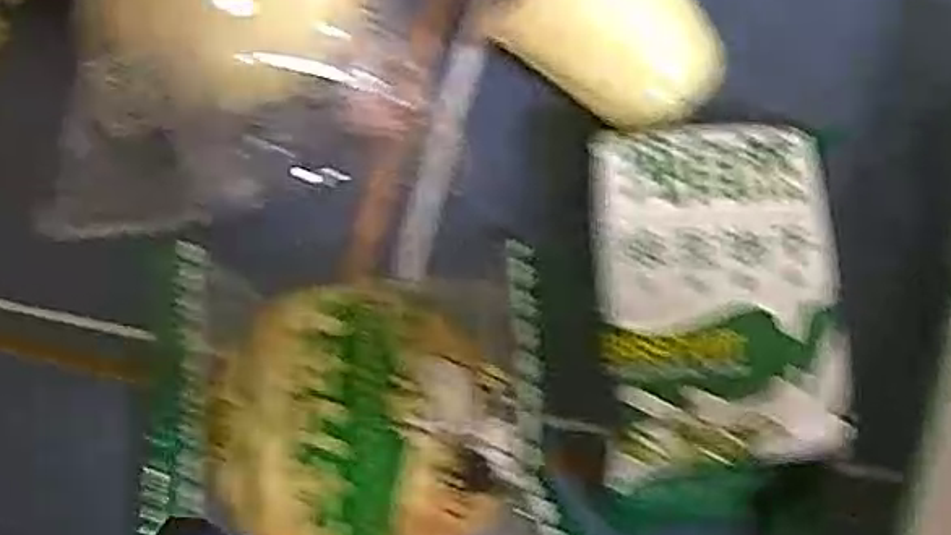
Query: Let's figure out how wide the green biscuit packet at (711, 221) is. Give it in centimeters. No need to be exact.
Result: ~4 centimetres
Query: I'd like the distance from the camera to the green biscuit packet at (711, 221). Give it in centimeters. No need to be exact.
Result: ~17 centimetres
